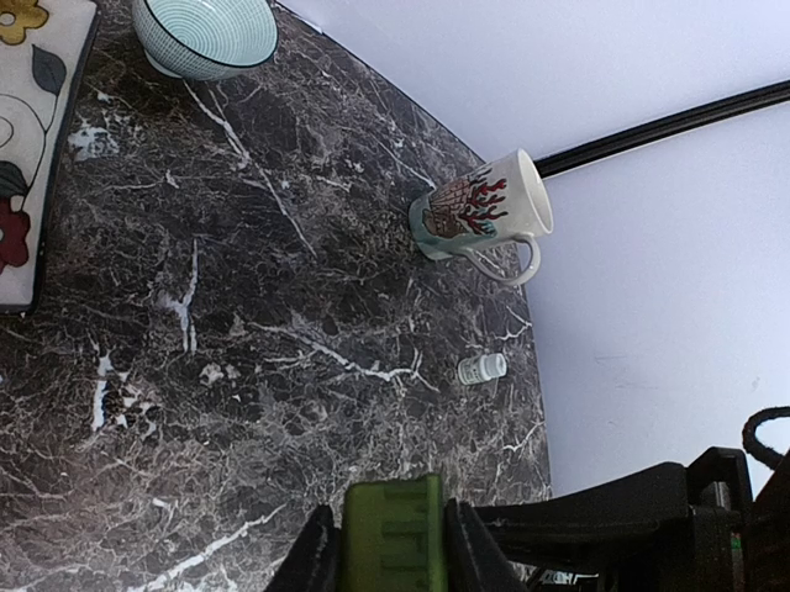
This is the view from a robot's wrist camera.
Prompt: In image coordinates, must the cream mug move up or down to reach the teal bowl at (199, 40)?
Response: up

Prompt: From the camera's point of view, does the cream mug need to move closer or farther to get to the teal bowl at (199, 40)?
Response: closer

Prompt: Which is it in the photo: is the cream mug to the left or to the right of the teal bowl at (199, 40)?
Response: right

